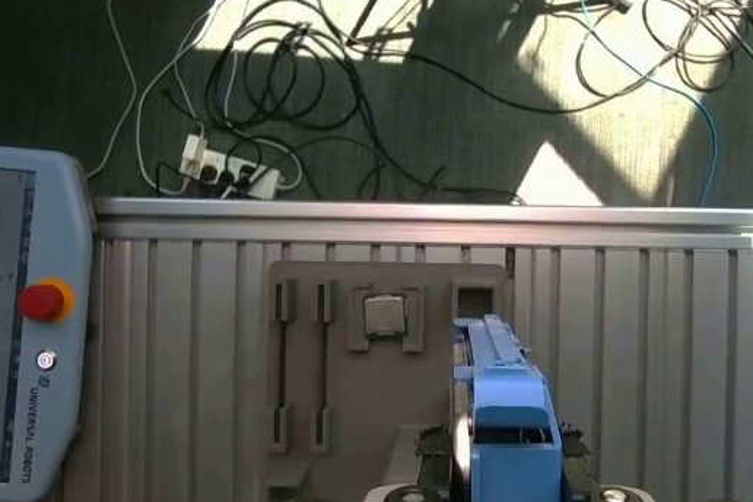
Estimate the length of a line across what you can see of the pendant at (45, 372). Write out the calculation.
Physical span ~ 28.7 cm
Opposite edges: (45, 151), (45, 495)
Span in the image = 495 - 151 = 344 px
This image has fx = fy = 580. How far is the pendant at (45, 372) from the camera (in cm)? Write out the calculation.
Depth = focal length * physical span / span in the image = 580 * 28.7 / 344 = 48.4 cm
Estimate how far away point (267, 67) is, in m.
1.350
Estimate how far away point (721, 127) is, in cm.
134.7
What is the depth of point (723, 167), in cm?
134.7
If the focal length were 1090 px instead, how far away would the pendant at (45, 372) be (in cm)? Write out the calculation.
Depth = focal length * physical span / span in the image = 1090 * 28.7 / 344 = 90.9 cm
